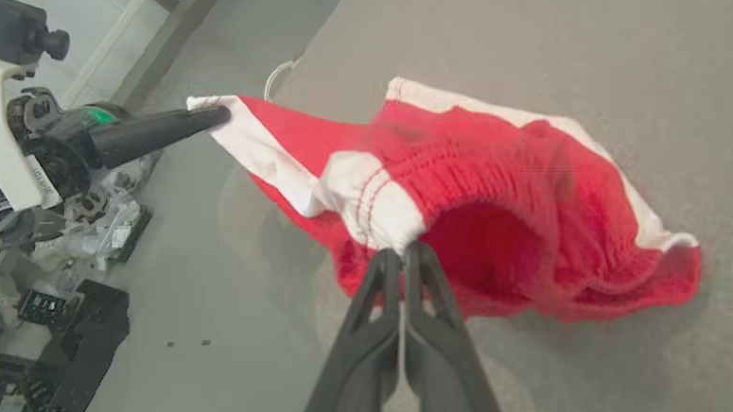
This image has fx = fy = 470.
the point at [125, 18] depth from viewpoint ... 162.5 cm.
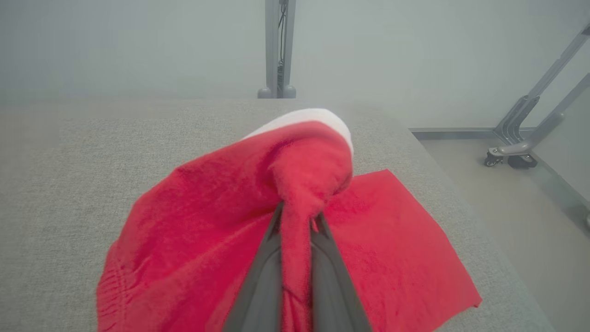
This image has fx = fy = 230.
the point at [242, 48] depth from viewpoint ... 55.2 cm.
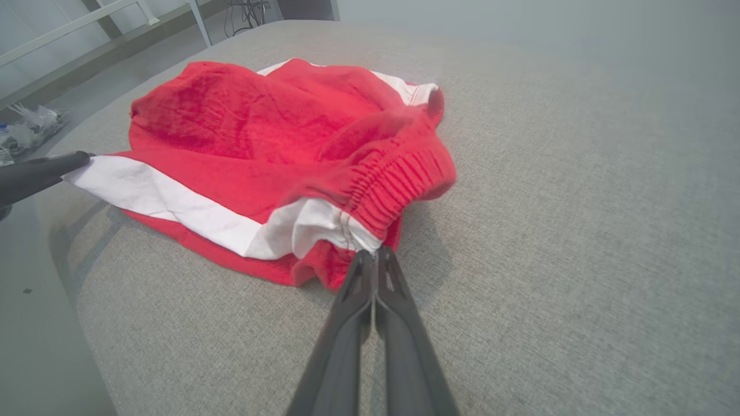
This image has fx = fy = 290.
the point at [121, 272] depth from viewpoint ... 20.0 cm.
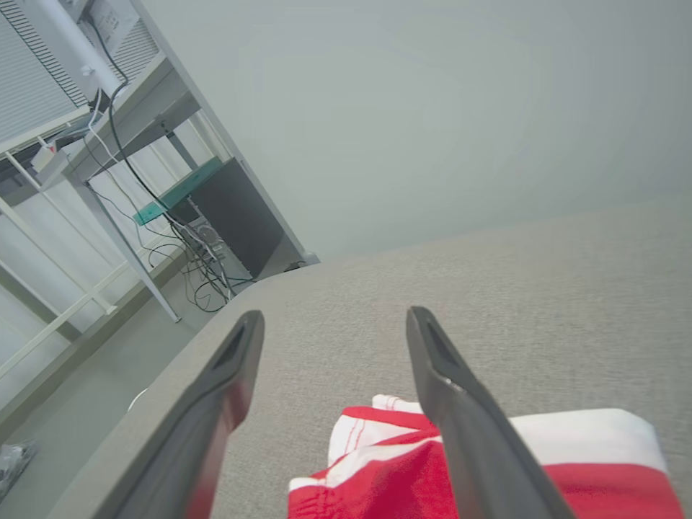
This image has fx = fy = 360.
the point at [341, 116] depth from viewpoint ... 58.9 cm.
